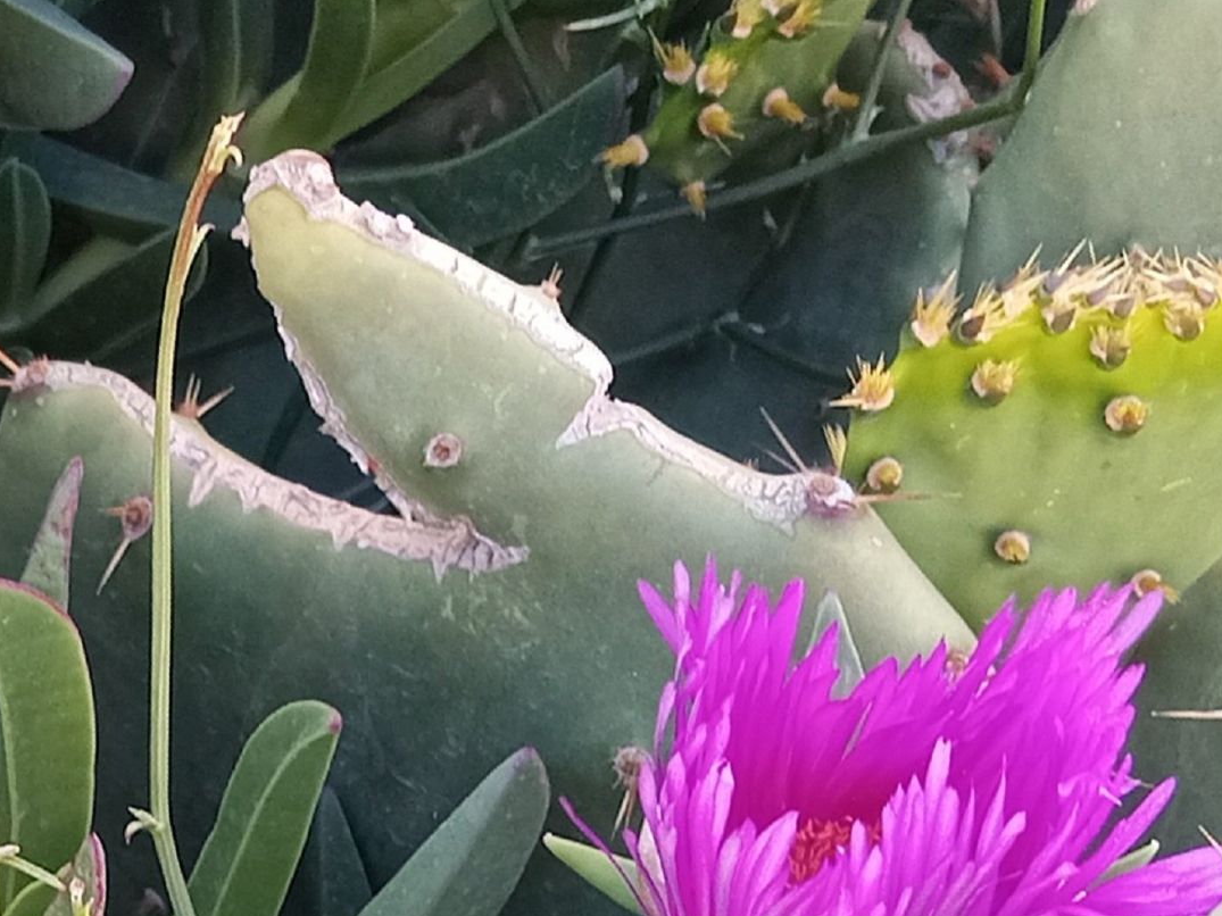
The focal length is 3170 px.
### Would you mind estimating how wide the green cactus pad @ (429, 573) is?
0.181m.

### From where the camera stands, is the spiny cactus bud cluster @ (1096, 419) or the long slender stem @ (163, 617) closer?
The long slender stem.

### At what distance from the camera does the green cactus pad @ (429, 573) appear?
0.590m.

